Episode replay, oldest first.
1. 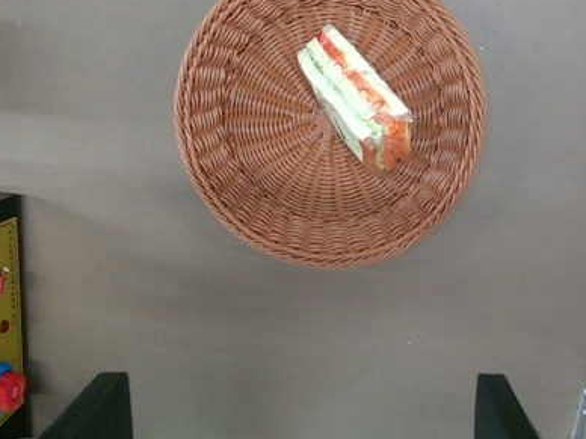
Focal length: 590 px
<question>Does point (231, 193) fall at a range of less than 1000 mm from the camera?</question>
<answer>Yes</answer>
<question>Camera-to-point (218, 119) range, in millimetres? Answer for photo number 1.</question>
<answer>Around 602 mm</answer>
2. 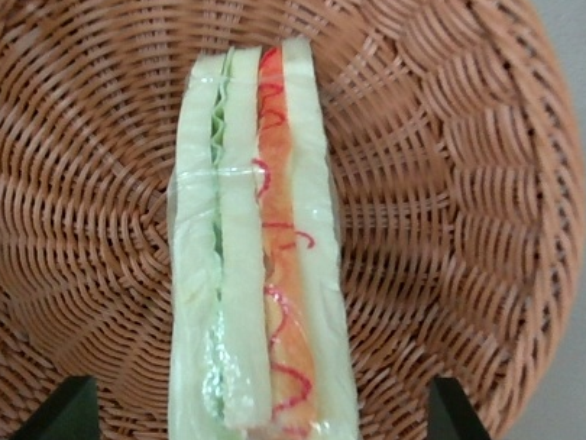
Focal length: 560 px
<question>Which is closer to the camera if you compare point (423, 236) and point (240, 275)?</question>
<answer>Point (240, 275)</answer>
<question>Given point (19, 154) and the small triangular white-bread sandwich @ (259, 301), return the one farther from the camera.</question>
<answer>Point (19, 154)</answer>
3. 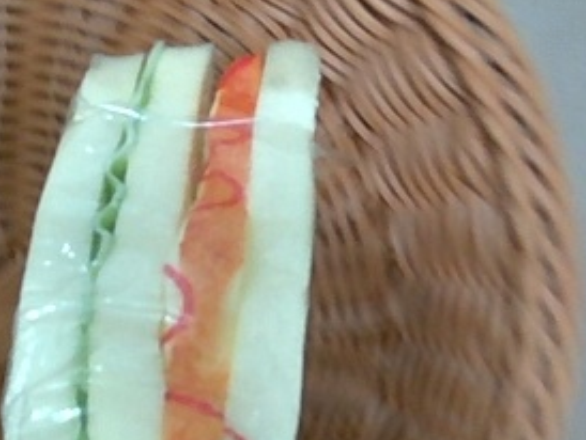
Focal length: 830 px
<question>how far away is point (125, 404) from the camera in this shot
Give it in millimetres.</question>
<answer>Around 128 mm</answer>
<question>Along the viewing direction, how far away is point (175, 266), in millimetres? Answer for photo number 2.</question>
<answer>Around 167 mm</answer>
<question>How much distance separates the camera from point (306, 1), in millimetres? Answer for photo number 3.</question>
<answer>Around 214 mm</answer>
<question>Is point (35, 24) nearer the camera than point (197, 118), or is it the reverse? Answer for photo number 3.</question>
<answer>Point (197, 118)</answer>
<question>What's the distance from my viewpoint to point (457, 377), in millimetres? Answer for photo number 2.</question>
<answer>Around 234 mm</answer>
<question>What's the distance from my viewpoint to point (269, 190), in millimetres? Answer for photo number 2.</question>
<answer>Around 173 mm</answer>
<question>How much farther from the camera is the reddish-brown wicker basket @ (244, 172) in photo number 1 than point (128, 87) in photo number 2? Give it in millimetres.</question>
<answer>378 mm</answer>
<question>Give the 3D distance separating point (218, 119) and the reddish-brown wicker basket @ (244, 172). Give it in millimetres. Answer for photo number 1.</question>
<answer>Around 60 mm</answer>
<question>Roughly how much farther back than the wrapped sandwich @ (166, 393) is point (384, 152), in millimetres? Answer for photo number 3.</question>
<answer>Around 99 mm</answer>
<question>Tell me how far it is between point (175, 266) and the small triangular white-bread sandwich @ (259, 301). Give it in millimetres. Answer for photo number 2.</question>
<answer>Around 29 mm</answer>
